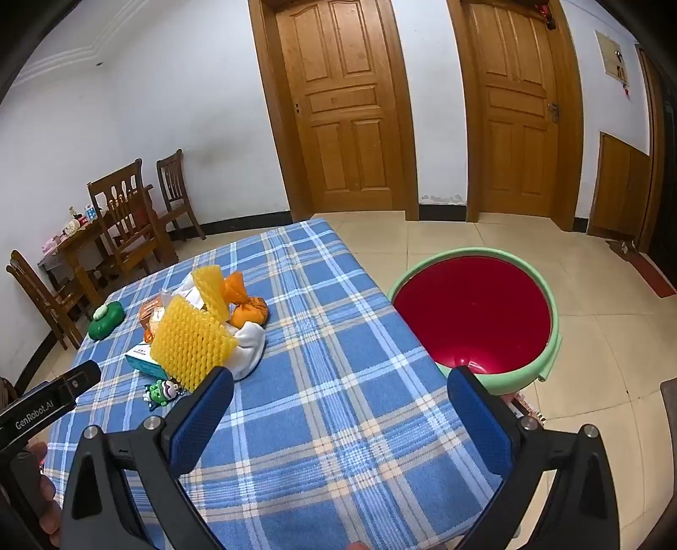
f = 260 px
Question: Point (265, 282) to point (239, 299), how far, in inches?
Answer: Approximately 3.9 in

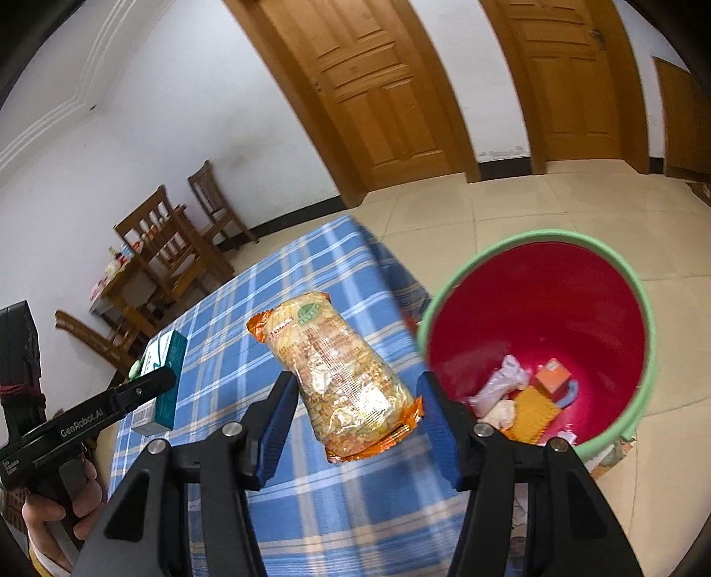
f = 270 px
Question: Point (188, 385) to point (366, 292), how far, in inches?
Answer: Approximately 11.1 in

